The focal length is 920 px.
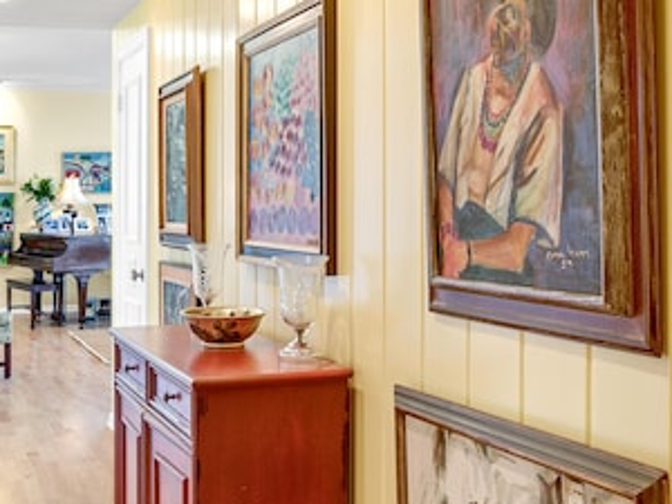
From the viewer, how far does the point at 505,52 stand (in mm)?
1670

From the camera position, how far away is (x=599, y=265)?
1460mm

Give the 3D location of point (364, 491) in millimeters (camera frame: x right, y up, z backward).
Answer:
(65, -593, -2326)

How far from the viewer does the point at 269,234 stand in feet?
9.24

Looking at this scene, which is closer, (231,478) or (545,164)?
(545,164)

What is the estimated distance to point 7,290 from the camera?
953 centimetres

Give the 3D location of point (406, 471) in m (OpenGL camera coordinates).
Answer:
(0.15, -0.48, -2.06)

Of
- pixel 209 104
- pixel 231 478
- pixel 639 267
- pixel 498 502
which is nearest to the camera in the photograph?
pixel 639 267

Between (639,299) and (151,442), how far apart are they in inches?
64.8

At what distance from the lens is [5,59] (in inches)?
321

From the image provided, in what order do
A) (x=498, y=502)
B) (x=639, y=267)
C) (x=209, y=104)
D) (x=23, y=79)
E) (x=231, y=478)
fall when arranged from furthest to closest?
1. (x=23, y=79)
2. (x=209, y=104)
3. (x=231, y=478)
4. (x=498, y=502)
5. (x=639, y=267)

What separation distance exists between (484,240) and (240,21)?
163cm

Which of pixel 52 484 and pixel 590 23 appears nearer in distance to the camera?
pixel 590 23

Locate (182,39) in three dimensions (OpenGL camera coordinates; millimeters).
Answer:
(-636, 882, -3761)

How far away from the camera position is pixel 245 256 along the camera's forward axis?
303 centimetres

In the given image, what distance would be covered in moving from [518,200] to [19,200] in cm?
921

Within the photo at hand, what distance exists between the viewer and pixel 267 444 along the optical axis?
230 cm

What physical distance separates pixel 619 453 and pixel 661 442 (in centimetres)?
9

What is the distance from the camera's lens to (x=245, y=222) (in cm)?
304

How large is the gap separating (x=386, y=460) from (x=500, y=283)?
697 mm

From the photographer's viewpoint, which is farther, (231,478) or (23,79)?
(23,79)

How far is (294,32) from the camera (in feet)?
8.46

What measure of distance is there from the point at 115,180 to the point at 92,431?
4.72 ft
